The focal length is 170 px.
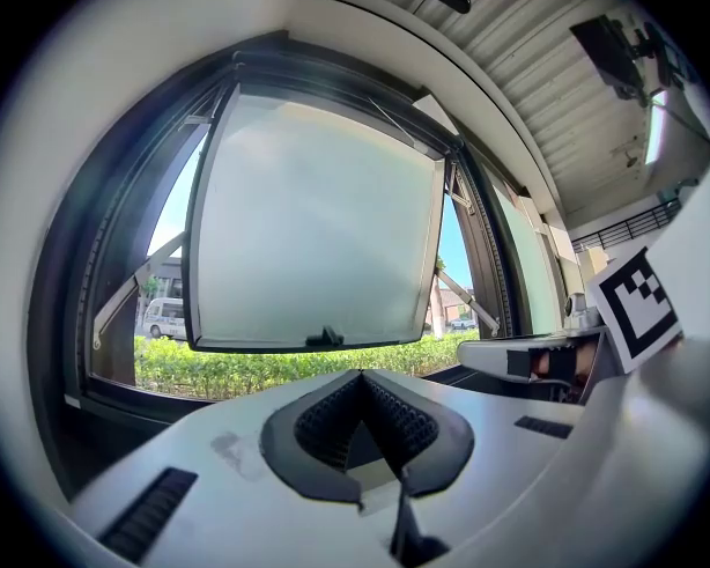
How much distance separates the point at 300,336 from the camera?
51.1 cm

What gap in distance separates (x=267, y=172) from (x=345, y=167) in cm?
23.6

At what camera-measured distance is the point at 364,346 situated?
1.928 feet

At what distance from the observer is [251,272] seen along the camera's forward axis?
440 millimetres

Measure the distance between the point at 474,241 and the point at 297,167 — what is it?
23.66 inches

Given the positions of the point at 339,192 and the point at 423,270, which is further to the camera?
the point at 423,270

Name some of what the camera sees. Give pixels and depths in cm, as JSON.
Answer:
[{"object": "leafy green hedge", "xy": [274, 366], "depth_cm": 98.8}]

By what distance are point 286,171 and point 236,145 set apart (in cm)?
16.7

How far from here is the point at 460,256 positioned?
0.564 m

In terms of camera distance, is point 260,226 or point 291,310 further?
point 291,310

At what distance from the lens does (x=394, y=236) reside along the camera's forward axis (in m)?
0.601

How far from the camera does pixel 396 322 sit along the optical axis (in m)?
0.654

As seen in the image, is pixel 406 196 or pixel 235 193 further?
pixel 406 196

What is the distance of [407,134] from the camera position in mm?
503

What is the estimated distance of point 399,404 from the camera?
7.1 cm

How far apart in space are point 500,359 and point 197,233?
2.007 ft

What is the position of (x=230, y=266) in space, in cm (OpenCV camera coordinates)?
(-33.6, -4.7, 41.4)

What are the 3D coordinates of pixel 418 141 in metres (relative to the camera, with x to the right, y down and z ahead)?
(0.235, -0.537, 0.528)
